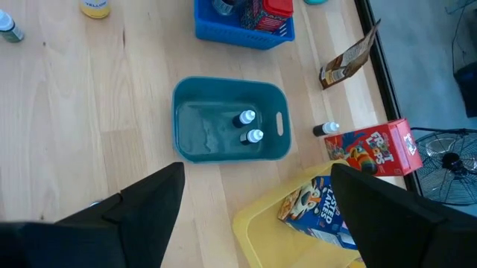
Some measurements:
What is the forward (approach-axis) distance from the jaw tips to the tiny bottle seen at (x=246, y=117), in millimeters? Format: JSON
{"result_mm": 218}
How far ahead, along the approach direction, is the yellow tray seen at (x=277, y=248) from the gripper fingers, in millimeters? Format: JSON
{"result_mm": 177}
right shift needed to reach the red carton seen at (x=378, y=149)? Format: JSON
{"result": true}
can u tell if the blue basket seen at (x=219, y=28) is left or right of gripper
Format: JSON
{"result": "left"}
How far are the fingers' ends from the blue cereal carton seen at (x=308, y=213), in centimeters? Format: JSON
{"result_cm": 23.1}
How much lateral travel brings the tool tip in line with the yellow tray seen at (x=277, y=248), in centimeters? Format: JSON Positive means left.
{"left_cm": -4.8}
